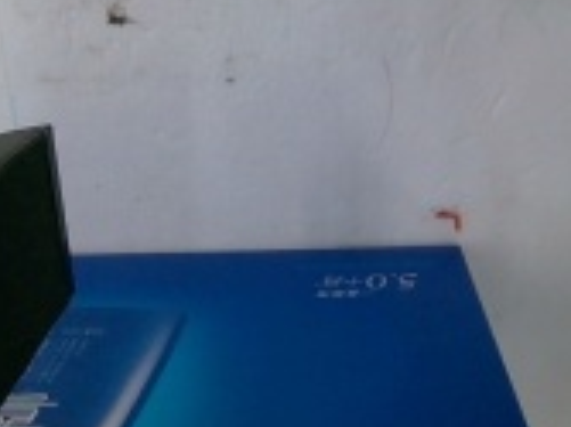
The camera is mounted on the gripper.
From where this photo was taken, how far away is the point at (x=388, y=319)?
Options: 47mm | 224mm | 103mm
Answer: 224mm
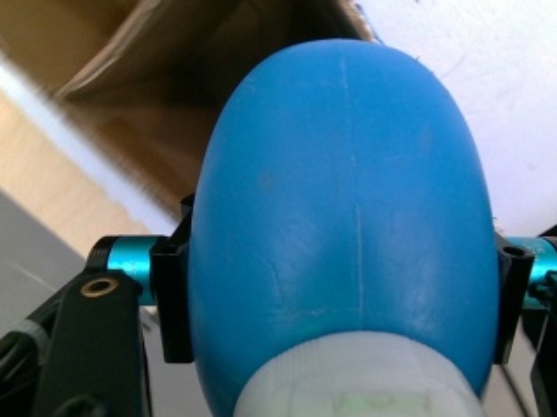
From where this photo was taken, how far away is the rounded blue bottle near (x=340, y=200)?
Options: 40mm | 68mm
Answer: 68mm
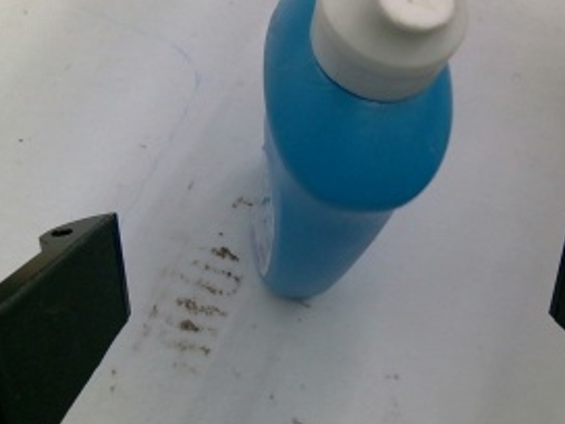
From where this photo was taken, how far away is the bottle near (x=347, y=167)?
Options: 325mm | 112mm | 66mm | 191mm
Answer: 112mm
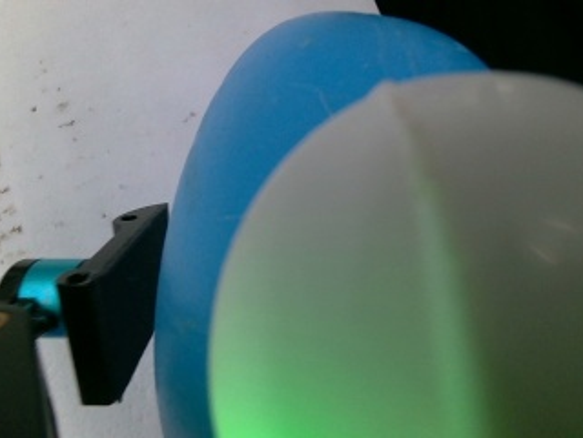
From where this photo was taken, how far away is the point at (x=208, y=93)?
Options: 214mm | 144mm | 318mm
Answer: 214mm
